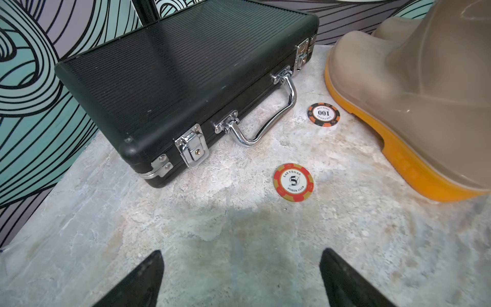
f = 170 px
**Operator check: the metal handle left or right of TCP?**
left

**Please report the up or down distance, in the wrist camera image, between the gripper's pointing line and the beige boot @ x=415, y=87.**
up: 70 mm

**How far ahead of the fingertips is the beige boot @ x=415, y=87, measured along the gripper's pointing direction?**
107 mm

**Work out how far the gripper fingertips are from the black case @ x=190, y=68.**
182 mm

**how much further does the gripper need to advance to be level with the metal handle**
122 mm

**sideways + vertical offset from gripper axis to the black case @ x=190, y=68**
left: 58 mm; up: 83 mm

